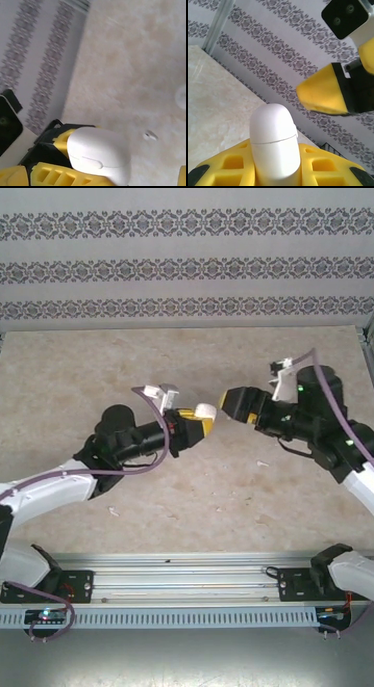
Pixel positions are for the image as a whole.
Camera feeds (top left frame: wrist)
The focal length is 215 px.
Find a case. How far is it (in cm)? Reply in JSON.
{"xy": [99, 154], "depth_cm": 13.5}
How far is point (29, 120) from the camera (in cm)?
78.8
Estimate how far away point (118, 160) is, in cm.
13.3
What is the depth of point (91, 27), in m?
0.80
